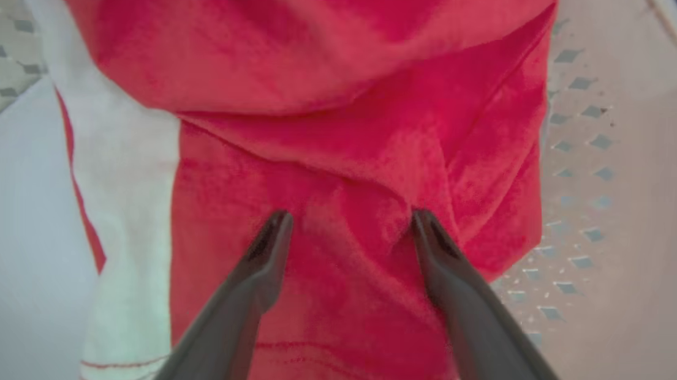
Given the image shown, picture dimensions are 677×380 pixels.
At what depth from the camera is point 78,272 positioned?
11.8 cm

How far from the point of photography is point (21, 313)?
4.42 inches

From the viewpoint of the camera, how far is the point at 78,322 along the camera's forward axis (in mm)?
117

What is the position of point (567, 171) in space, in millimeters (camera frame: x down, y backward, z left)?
(-8, -122, -98)

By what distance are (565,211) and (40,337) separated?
22.3cm

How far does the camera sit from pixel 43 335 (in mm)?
114

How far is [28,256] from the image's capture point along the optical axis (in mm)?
113

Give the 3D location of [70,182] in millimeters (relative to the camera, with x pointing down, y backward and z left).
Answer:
(-3, -117, 106)

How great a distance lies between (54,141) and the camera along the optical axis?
0.378 feet

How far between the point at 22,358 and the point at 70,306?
0.089 ft

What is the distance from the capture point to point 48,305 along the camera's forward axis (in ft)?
0.378

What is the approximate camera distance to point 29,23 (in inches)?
3.95
